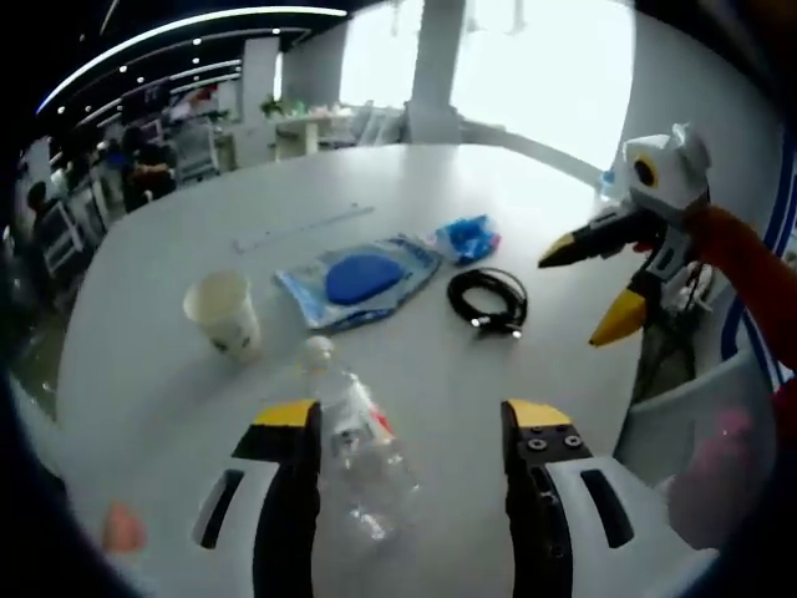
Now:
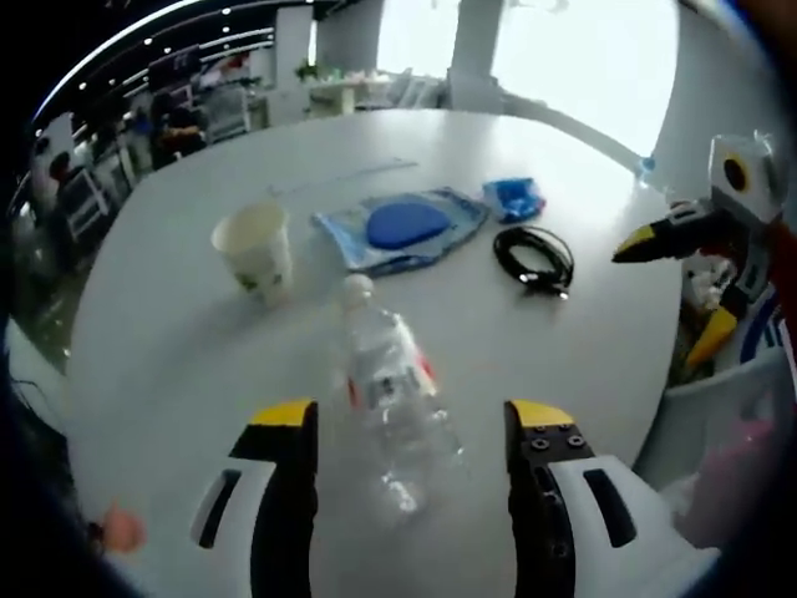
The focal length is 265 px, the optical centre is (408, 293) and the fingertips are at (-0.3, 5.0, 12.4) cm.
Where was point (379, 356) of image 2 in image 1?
[338, 412]
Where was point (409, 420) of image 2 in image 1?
[370, 463]
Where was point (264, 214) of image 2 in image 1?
[228, 285]
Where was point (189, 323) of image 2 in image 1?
[170, 380]
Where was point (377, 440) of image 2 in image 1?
[346, 480]
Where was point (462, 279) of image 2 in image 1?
[417, 329]
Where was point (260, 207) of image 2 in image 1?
[224, 275]
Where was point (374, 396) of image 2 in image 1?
[336, 447]
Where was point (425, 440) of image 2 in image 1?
[387, 479]
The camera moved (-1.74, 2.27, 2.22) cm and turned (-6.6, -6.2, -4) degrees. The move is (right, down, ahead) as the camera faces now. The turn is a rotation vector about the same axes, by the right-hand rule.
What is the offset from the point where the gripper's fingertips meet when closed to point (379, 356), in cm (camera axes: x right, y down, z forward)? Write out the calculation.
Match in image 1: (338, 412)
Lens distortion: too large to triangulate
Depth by eye ~ 15.3 cm
Right of the camera = (x - centre x) * depth / focal length = (379 - 408) * 15.3 / 265 = -1.7 cm
Down from the camera = (y - centre y) * depth / focal length = (356 - 293) * 15.3 / 265 = 3.6 cm
Offset = (right, down, depth) - fingertips = (-1.7, 3.6, 15.3) - (-0.3, 5.0, 12.4) = (-1.4, -1.4, 2.9) cm
Between the fingers? no
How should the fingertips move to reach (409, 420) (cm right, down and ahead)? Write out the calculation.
Match in image 1: (370, 463)
Lens distortion: too large to triangulate
Depth by eye ~ 13.6 cm
Right of the camera ~ 0.0 cm
Down from the camera ~ 7.1 cm
Offset = (right, down, depth) - fingertips = (0.0, 7.1, 13.6) - (-0.3, 5.0, 12.4) = (0.3, 2.1, 1.2) cm
Between the fingers? no
